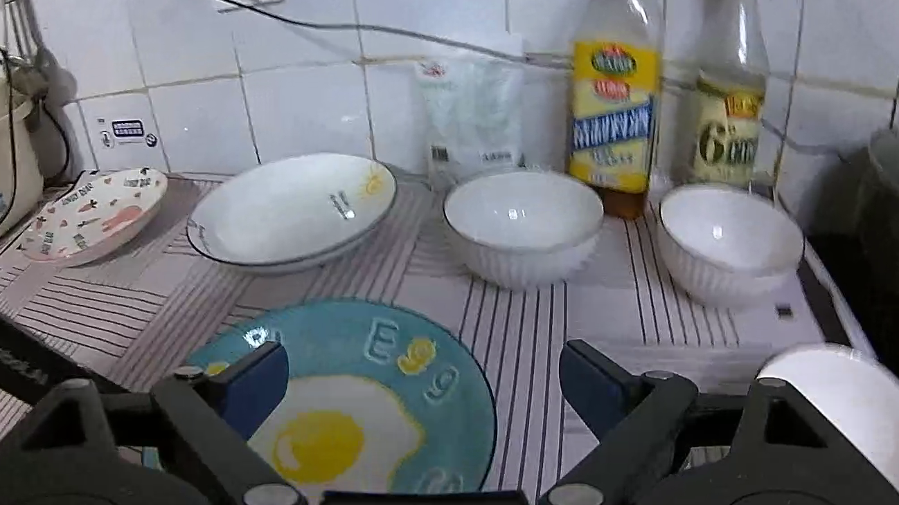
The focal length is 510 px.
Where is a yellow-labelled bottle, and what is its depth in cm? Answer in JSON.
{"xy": [616, 52], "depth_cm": 37.3}
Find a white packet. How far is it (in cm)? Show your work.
Location: (470, 93)
Edge pixels: (427, 124), (521, 113)
Size in the image = √((521 − 427)² + (124 − 113)²) = 95 px
True size ≈ 8.8 cm
Distance from the camera = focal length × true size / size in the image = 510 × 8.8 / 95 = 47.2 cm
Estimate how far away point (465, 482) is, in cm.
22.2
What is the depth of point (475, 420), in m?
0.251
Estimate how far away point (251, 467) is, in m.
0.062
